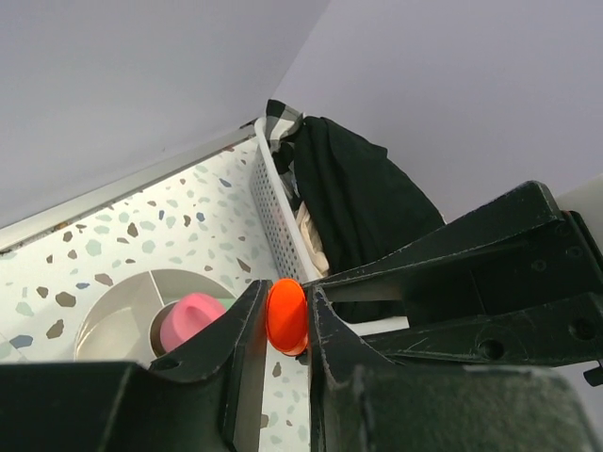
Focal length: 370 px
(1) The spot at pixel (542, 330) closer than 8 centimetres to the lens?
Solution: nope
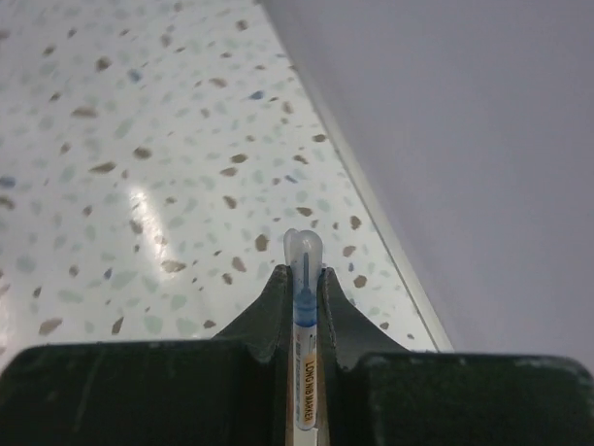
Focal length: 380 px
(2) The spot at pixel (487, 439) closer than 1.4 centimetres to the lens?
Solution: nope
